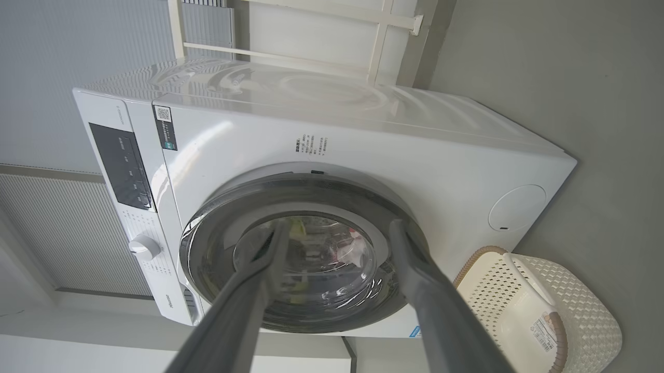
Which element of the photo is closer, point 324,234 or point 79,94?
point 79,94

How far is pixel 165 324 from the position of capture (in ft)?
5.312

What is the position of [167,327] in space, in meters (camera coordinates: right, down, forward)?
(-1.075, 0.930, 1.622)

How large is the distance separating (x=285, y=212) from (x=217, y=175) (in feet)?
0.406

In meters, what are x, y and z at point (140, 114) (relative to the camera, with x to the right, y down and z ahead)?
(-0.272, -0.102, 0.353)

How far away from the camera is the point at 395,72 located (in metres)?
1.028

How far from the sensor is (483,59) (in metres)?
0.674

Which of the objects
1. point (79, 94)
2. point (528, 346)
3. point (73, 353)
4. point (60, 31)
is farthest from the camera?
point (73, 353)

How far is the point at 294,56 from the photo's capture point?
98.3 cm

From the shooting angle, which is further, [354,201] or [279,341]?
[279,341]

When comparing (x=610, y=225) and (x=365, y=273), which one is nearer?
(x=610, y=225)

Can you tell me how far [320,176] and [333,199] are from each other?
40 millimetres

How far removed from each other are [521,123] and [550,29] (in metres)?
0.188

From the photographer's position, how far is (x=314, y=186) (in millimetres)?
356

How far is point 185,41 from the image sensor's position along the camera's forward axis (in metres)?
0.906

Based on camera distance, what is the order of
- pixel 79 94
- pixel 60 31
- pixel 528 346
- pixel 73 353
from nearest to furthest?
pixel 79 94 → pixel 528 346 → pixel 60 31 → pixel 73 353

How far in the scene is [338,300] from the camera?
56.8cm

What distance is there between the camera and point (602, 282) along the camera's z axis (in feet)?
1.175

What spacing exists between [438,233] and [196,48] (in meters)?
1.035

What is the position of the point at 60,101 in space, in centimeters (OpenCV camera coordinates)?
(-115.3, -35.9, 101.3)

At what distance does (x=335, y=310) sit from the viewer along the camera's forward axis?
1.849 ft

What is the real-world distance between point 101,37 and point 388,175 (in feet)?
3.941

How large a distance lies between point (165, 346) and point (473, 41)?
2178mm
